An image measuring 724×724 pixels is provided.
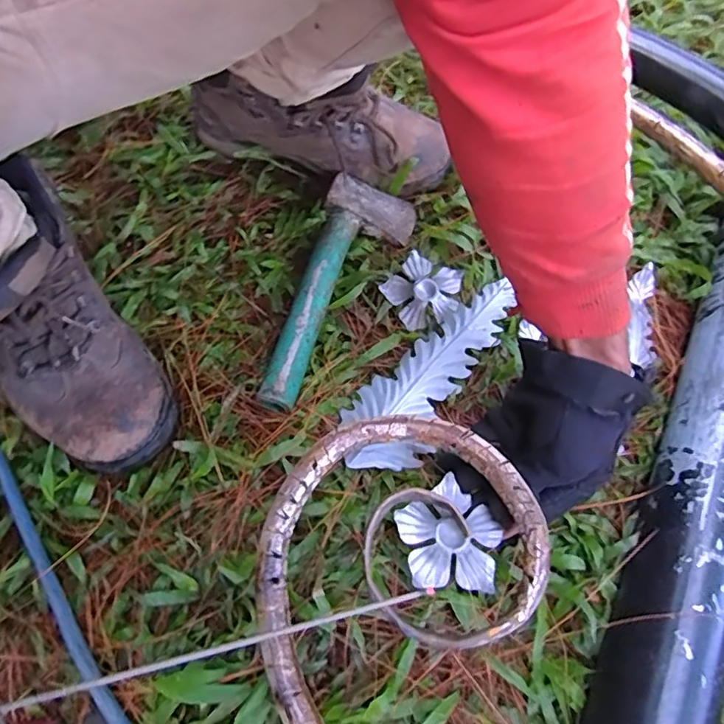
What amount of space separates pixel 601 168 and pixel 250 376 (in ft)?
1.07

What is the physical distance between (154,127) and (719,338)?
0.60 m

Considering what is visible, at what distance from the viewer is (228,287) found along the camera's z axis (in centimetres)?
53.4

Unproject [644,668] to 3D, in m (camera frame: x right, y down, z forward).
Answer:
(0.183, 0.199, 0.359)

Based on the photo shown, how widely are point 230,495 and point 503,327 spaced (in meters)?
0.28

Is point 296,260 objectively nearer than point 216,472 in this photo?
No

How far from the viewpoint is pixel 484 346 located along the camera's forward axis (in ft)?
1.66

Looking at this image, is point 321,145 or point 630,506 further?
point 321,145

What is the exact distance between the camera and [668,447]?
444mm

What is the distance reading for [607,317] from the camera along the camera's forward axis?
1.165 feet

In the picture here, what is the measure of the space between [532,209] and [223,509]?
1.030 feet

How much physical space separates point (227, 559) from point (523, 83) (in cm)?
37.3

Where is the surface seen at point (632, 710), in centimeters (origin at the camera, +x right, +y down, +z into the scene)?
(17.1, 22.0, 34.9)

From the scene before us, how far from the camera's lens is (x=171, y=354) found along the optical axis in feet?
1.64

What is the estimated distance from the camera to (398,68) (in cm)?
65.8

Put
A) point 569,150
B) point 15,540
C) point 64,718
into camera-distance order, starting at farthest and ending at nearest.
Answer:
point 15,540 → point 64,718 → point 569,150

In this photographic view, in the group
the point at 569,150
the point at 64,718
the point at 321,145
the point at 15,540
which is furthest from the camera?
the point at 321,145

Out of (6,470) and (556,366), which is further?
(6,470)

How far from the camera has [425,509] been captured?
40.5cm

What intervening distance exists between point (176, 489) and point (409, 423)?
0.20 meters

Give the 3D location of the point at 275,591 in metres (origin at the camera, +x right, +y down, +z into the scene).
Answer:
(-0.055, 0.145, 0.350)

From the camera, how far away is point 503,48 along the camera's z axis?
25.3cm

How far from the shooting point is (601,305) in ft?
1.15
